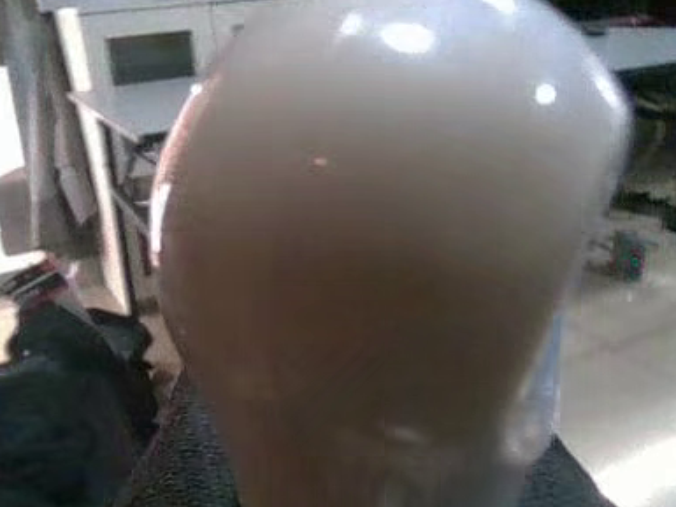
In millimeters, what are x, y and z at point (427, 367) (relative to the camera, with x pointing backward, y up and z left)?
(-51, -8, -6)

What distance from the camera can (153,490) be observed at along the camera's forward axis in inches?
2.38

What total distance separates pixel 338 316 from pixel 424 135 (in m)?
0.013

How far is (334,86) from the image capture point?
49 mm

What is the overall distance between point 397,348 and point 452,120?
1.6cm

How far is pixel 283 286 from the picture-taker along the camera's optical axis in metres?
0.049

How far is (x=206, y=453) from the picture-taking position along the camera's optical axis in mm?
60

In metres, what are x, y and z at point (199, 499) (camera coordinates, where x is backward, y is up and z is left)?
(-0.058, -0.020, 0.011)

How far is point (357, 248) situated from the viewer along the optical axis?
0.048 metres

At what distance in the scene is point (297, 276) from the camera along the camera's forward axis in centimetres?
4.9

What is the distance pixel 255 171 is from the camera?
49 millimetres

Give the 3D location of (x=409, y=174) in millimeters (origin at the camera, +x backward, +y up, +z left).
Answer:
(-48, 5, -5)

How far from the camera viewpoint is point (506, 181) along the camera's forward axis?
50 mm

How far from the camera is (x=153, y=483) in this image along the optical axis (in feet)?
0.202
